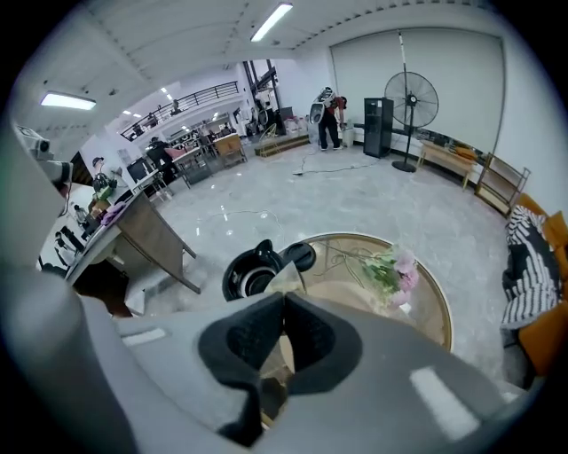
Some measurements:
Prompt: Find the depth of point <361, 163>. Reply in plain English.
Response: Point <361, 163> sits about 195 cm away.

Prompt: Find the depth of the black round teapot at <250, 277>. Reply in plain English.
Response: The black round teapot at <250, 277> sits about 21 cm away.

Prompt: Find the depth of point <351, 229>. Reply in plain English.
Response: Point <351, 229> sits about 105 cm away.

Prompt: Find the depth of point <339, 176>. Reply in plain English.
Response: Point <339, 176> sits about 172 cm away.

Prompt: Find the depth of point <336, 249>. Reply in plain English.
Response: Point <336, 249> sits about 43 cm away.

